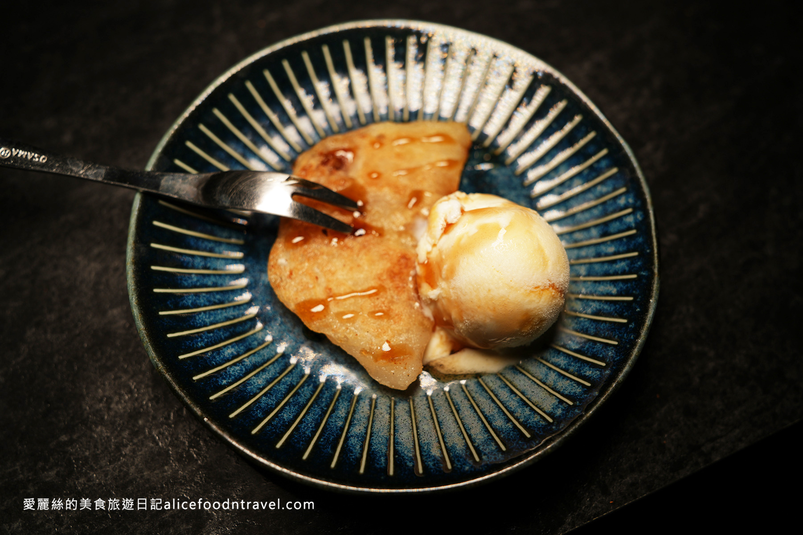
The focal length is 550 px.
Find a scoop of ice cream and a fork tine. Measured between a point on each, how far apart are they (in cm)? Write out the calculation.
Scoop of ice cream: pixel (490, 270), depth: about 16.0 cm
Fork tine: pixel (321, 193), depth: about 17.8 cm
Difference in the image plane: about 5.7 cm
Depth difference = 17.8 - 16.0 = 1.8 cm
Total distance = sqrt(difference in the image plane^2 + depth difference^2) = sqrt(5.7^2 + 1.8^2) = 6.0 cm
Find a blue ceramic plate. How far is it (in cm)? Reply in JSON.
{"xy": [312, 373], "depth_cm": 17.5}
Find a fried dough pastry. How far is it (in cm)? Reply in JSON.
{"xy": [381, 242], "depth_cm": 18.2}
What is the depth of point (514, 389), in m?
0.171
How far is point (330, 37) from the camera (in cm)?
19.8
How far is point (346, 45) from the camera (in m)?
0.200
